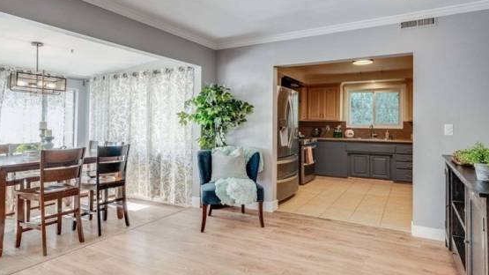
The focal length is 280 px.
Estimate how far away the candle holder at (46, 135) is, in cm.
371.3
